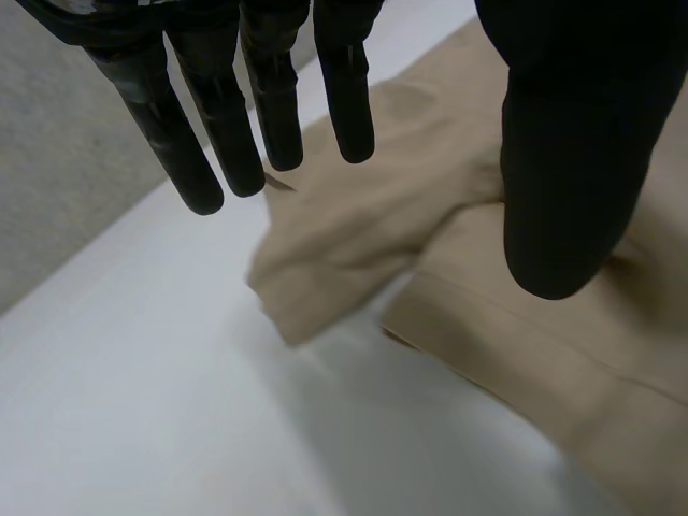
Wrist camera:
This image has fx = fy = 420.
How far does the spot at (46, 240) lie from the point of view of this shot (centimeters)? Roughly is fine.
about 60 cm
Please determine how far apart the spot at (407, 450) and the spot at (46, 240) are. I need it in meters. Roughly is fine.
about 0.63 m
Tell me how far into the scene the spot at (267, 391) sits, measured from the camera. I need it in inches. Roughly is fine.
about 9 in
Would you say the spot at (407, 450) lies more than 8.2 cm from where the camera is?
yep
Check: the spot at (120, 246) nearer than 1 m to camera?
yep
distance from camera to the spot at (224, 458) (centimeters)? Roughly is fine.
about 22 cm
